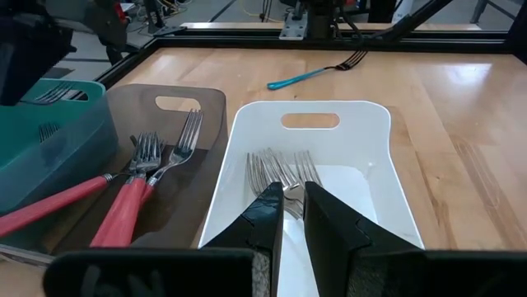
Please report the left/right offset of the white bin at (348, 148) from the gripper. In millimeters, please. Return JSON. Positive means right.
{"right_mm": 78}
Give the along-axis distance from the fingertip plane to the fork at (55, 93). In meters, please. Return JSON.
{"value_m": 0.247}
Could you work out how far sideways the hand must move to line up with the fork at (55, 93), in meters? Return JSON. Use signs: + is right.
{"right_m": -0.281}
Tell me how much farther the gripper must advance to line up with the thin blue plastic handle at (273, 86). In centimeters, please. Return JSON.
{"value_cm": 35.5}
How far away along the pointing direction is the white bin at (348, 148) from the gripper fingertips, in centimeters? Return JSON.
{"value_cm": 17.4}
